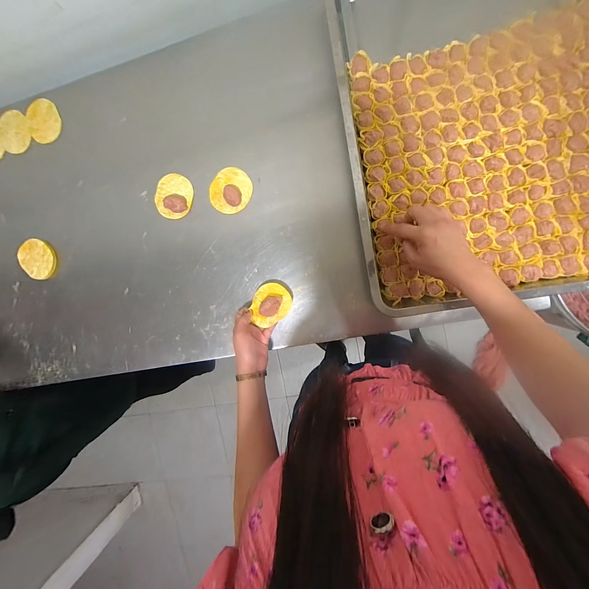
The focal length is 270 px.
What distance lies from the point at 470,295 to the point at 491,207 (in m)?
0.171

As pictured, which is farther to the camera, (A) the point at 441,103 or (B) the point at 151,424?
(B) the point at 151,424

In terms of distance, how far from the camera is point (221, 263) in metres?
0.533

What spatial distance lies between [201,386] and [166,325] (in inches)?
49.06

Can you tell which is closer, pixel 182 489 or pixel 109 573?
pixel 109 573

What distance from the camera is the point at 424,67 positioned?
0.420 meters

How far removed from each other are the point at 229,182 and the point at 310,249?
0.658 feet

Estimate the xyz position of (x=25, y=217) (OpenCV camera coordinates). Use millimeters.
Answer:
(-583, -167, 584)

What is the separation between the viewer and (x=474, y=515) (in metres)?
0.156

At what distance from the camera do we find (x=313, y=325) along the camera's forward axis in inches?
20.31

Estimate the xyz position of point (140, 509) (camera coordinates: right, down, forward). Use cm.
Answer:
(-84.9, 118.4, 148.8)

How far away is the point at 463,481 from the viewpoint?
17.2 cm

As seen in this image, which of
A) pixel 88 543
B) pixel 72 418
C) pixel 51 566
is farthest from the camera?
pixel 88 543

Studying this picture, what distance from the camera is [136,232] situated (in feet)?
1.778

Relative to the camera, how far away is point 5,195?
582 millimetres

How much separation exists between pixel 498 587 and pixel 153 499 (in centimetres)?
194.0

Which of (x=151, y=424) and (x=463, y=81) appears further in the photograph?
(x=151, y=424)

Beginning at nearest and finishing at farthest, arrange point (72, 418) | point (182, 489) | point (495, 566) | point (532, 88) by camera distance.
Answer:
point (495, 566), point (532, 88), point (72, 418), point (182, 489)

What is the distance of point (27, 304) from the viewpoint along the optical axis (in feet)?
1.994

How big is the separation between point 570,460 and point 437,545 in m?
0.107

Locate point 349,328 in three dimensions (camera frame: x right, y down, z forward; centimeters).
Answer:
(10.4, 6.3, 50.7)

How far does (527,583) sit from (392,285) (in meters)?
0.366

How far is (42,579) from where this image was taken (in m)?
1.087
